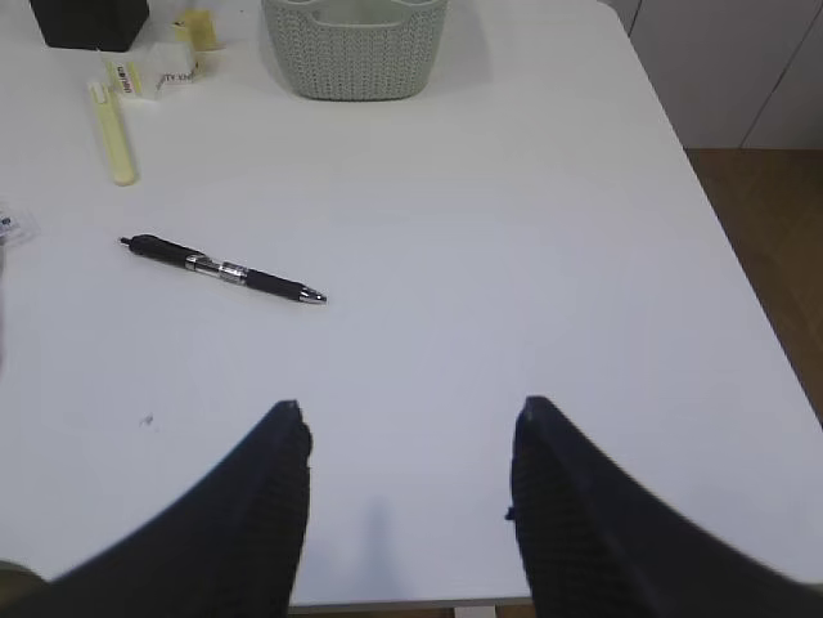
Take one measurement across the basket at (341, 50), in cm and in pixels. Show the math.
Actual size ~ 13.3 cm
Edges: (274, 50), (436, 50)
Size in pixels = 436 - 274 = 162 px
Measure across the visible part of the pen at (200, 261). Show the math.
Actual size ~ 14.7 cm
Edges: (123, 238), (326, 300)
Size in pixels = sqrt((326 - 123)**2 + (300 - 238)**2) = 212 px
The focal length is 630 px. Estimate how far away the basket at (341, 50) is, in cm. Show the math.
Distance from the camera = focal length * actual size / size in pixels = 630 * 13.3 / 162 = 51.7 cm
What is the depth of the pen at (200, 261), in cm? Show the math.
Distance from the camera = focal length * actual size / size in pixels = 630 * 14.7 / 212 = 43.7 cm
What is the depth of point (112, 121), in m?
0.498
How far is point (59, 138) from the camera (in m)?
0.497
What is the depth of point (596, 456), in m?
0.094
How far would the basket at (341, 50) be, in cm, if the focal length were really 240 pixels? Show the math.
Distance from the camera = focal length * actual size / size in pixels = 240 * 13.3 / 162 = 19.7 cm
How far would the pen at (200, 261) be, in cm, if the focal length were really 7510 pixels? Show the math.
Distance from the camera = focal length * actual size / size in pixels = 7510 * 14.7 / 212 = 520.7 cm
